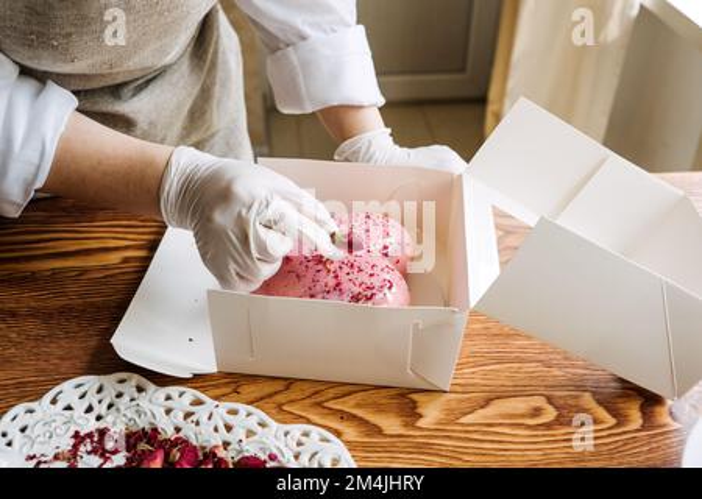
Report the longest visible dimension of the white cardboard box @ (x=309, y=328). I need it in centimeters. Leave out the unit.
Answer:
31.3
How much jaw opening does the white latex glove @ (x=241, y=215) require in centimeters? Leave out the unit.
Answer:
10.8
I'd like to know the width of the white cardboard box @ (x=309, y=328). I need it in centimeters. Leave out the unit.
Answer:
19.4
Need the white sleeve cuff @ (x=325, y=74)'s length. I need it in centimeters. Leave out the unit.
Answer:
11.6
If I'm looking through this camera, how far away is the white latex glove @ (x=241, y=215) in centimeters? Leave out the unit.
Answer:
96.6
As seen in the photo, which lies farther from the camera: the white sleeve cuff @ (x=325, y=74) or the white cardboard box @ (x=309, y=328)?
Answer:
white sleeve cuff
What is the true 3D distance from the white cardboard box @ (x=309, y=328) to the white sleeve cuff @ (x=325, y=74) in centimeters? Leave out the unit.
Answer:
39.3
